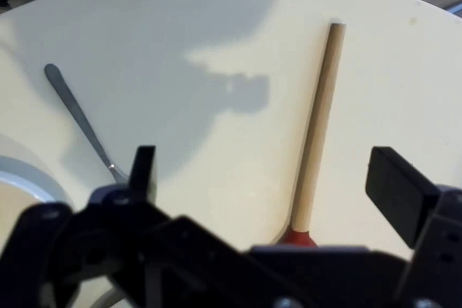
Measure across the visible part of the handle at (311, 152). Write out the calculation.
Actual size: about 21.9 cm
Edges: (297, 231), (336, 23)
Apparent size = sqrt((336 - 297)^2 + (231 - 23)^2) = 212 px
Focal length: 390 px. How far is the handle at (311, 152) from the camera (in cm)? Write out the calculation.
Distance = focal length * actual size / apparent size = 390 * 21.9 / 212 = 40.3 cm
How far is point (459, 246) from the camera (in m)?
0.088
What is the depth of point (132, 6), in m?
0.365
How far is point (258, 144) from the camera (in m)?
0.406
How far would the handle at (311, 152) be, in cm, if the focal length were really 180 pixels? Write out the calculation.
Distance = focal length * actual size / apparent size = 180 * 21.9 / 212 = 18.6 cm
